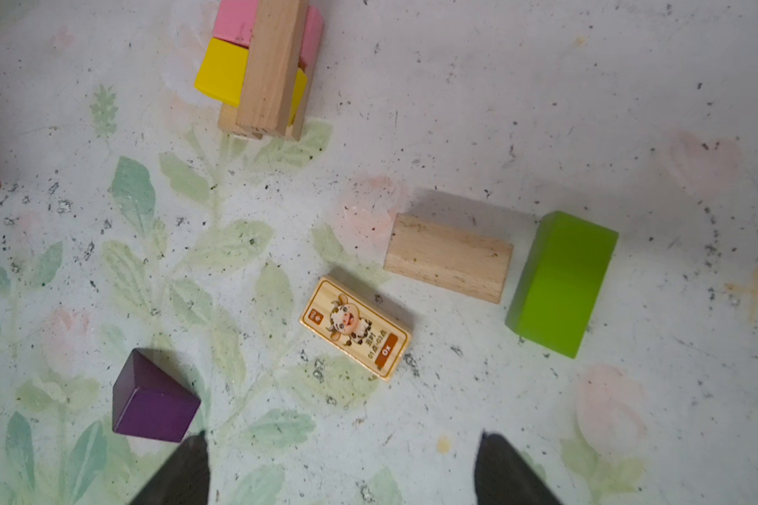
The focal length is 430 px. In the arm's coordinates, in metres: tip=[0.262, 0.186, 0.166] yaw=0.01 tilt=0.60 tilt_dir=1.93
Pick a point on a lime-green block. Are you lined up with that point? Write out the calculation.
Lime-green block: at (562, 280)
Where the gripper would land if lowered straight down: (396, 338)
Offset right in the image ≈ 0.081 m
Offset up in the image ≈ 0.030 m
Image right, in the arm's axes = (cos(yaw), sin(yaw)) = (cos(0.01), sin(0.01)) = (1.000, 0.010)
Image up, in the arm's axes = (-sin(yaw), cos(yaw)) = (-0.010, 1.000)
Move = offset right × image right + offset up × image up = 0.081 × (1.000, 0.010) + 0.030 × (-0.010, 1.000) = (0.081, 0.031) m
New position = tip + move = (0.262, 0.186) + (0.081, 0.031) = (0.343, 0.217) m
Length of the move = √(0.081² + 0.031²) = 0.087 m
Lined up (within 0.02 m)? 0.087 ≥ 0.02, so no
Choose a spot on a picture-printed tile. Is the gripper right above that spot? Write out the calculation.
Picture-printed tile: at (355, 327)
Where the gripper would land if lowered straight down: (396, 338)
Offset right in the image ≈ -0.023 m
Offset up in the image ≈ 0.005 m
Image right, in the arm's axes = (cos(yaw), sin(yaw)) = (cos(0.01), sin(0.01)) = (1.000, 0.010)
Image up, in the arm's axes = (-sin(yaw), cos(yaw)) = (-0.010, 1.000)
Move = offset right × image right + offset up × image up = -0.023 × (1.000, 0.010) + 0.005 × (-0.010, 1.000) = (-0.023, 0.005) m
New position = tip + move = (0.262, 0.186) + (-0.023, 0.005) = (0.239, 0.191) m
Length of the move = √((-0.023)² + 0.005²) = 0.024 m
Lined up (within 0.02 m)? 0.024 ≥ 0.02, so no
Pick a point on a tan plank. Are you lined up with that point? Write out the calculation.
Tan plank: at (447, 258)
Where the gripper would land if lowered straight down: (396, 338)
Offset right in the image ≈ 0.027 m
Offset up in the image ≈ 0.041 m
Image right, in the arm's axes = (cos(yaw), sin(yaw)) = (cos(0.01), sin(0.01)) = (1.000, 0.010)
Image up, in the arm's axes = (-sin(yaw), cos(yaw)) = (-0.010, 1.000)
Move = offset right × image right + offset up × image up = 0.027 × (1.000, 0.010) + 0.041 × (-0.010, 1.000) = (0.027, 0.041) m
New position = tip + move = (0.262, 0.186) + (0.027, 0.041) = (0.289, 0.227) m
Length of the move = √(0.027² + 0.041²) = 0.049 m
Lined up (within 0.02 m)? 0.049 ≥ 0.02, so no
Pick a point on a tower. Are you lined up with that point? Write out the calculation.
Tower: at (266, 59)
Where the gripper would land if lowered straight down: (396, 338)
Offset right in the image ≈ -0.066 m
Offset up in the image ≈ 0.141 m
Image right, in the arm's axes = (cos(yaw), sin(yaw)) = (cos(0.01), sin(0.01)) = (1.000, 0.010)
Image up, in the arm's axes = (-sin(yaw), cos(yaw)) = (-0.010, 1.000)
Move = offset right × image right + offset up × image up = -0.066 × (1.000, 0.010) + 0.141 × (-0.010, 1.000) = (-0.067, 0.140) m
New position = tip + move = (0.262, 0.186) + (-0.067, 0.140) = (0.195, 0.326) m
Length of the move = √((-0.067)² + 0.140²) = 0.155 m
Lined up (within 0.02 m)? 0.155 ≥ 0.02, so no
